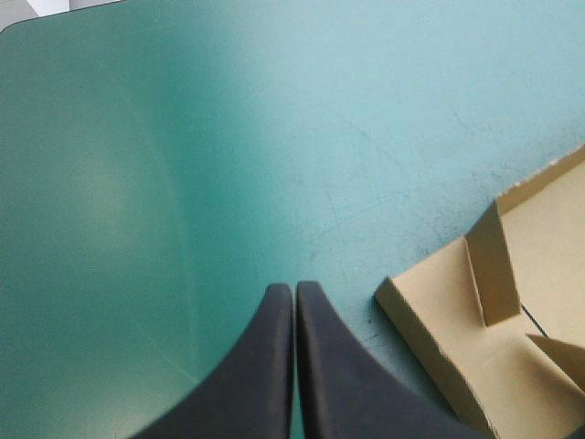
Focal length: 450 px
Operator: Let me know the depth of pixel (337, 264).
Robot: approx. 42.3 centimetres
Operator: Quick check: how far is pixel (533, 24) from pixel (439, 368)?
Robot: approx. 38.5 centimetres
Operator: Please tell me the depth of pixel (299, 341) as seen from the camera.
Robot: approx. 9.7 centimetres
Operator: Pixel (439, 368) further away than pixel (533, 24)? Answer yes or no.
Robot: no
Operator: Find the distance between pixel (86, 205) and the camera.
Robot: approx. 46.1 centimetres
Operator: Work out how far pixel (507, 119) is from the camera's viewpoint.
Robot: approx. 46.3 centimetres
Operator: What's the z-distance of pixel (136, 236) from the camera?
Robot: approx. 44.5 centimetres
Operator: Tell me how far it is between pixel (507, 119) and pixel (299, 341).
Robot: approx. 44.2 centimetres
